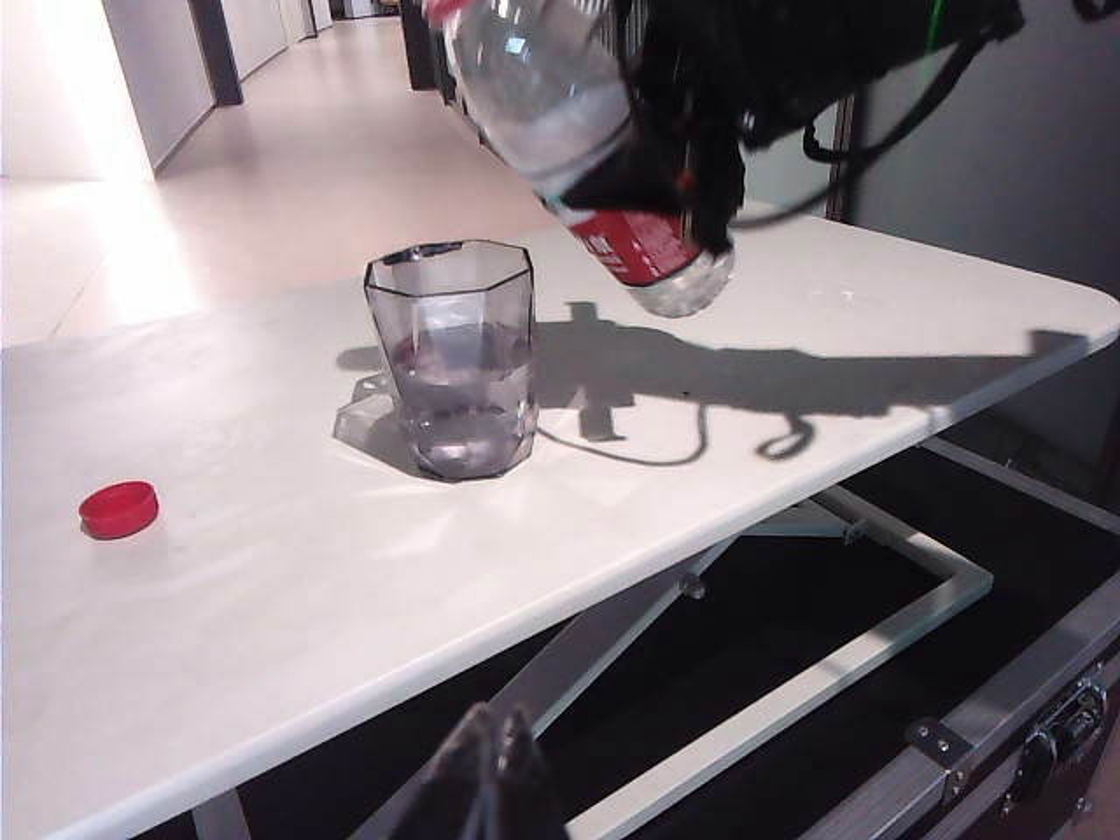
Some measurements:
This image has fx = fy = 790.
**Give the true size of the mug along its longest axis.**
approximately 12.4 cm

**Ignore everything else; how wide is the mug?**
approximately 6.9 cm

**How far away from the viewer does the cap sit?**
approximately 37.6 cm

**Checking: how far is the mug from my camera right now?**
approximately 37.0 cm

